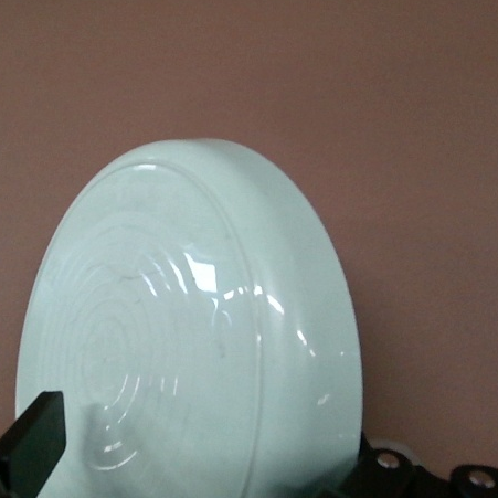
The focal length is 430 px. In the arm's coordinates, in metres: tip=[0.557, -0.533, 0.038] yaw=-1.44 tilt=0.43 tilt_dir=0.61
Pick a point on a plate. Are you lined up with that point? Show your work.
Plate: pixel (190, 326)
Spot straight below the gripper: (190, 399)
Offset right in the picture ~ 0.014 m
Offset up in the picture ~ 0.023 m
Picture right, in the arm's axes = (cos(yaw), sin(yaw)) = (cos(-1.44), sin(-1.44)) = (0.130, -0.991)
Picture up, in the arm's axes = (-sin(yaw), cos(yaw)) = (0.991, 0.130)
Move = offset right * picture right + offset up * picture up = 0.014 * (0.130, -0.991) + 0.023 * (0.991, 0.130) = (0.025, -0.011) m
Target = tip + move = (0.557, -0.533) + (0.025, -0.011) = (0.582, -0.544) m
Distance to move = sqrt(0.025**2 + (-0.011)**2) = 0.027 m
Lined up (within 0.02 m)? 0.027 >= 0.02, so no
